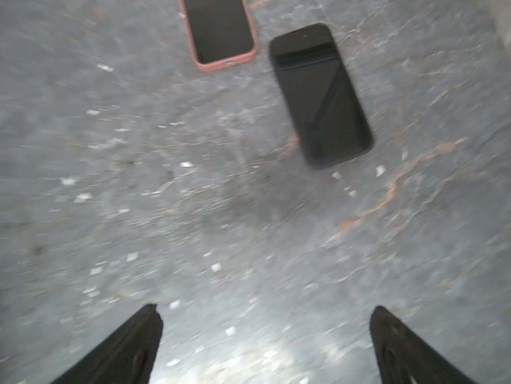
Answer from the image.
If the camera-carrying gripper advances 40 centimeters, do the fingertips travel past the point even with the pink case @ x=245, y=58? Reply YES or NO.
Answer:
YES
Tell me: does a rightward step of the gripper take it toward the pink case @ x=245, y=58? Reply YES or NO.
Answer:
NO
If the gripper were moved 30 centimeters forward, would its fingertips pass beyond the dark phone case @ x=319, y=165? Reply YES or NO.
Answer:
YES
